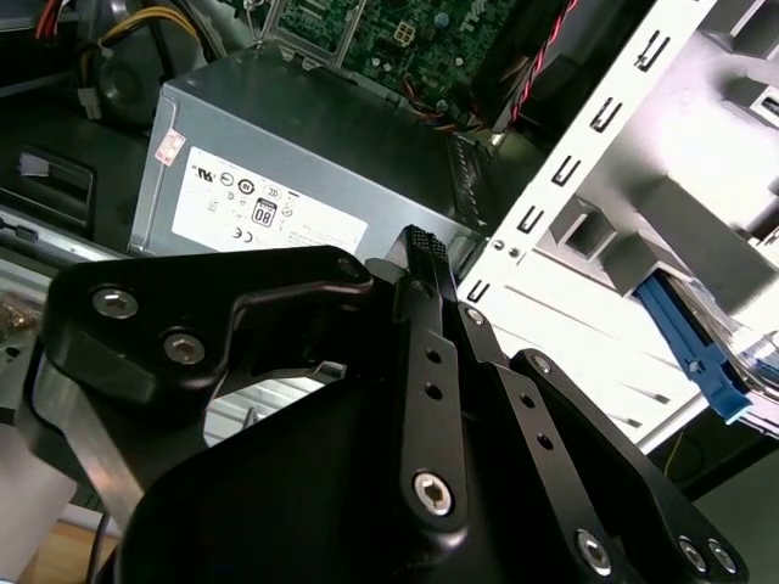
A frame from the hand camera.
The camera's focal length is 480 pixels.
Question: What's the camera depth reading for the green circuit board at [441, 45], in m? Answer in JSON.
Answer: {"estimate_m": 0.290}

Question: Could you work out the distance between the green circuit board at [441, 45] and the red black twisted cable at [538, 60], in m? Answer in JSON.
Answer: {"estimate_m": 0.151}

